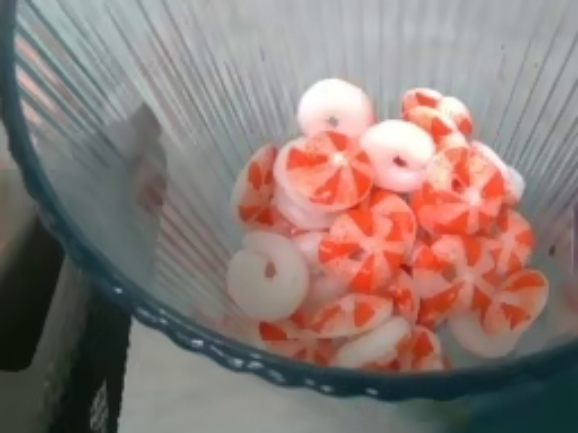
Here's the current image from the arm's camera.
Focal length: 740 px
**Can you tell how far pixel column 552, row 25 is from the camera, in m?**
~0.129 meters

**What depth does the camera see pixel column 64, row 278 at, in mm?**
~92 millimeters

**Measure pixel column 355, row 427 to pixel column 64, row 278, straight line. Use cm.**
~24.6 centimeters

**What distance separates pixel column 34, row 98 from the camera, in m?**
~0.091 meters

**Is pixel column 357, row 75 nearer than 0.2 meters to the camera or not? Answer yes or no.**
Yes

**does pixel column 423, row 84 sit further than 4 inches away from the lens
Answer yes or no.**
Yes

